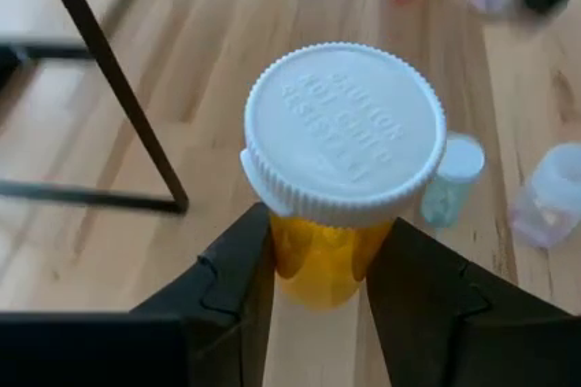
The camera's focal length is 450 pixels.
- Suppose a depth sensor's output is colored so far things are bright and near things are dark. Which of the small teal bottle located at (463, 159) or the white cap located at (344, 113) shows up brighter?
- the small teal bottle
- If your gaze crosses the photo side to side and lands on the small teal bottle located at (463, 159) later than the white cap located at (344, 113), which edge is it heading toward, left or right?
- right
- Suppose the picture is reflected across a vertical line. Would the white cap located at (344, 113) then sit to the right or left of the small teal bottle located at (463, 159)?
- right
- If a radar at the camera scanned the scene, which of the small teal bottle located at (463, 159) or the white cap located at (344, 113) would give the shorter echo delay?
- the white cap
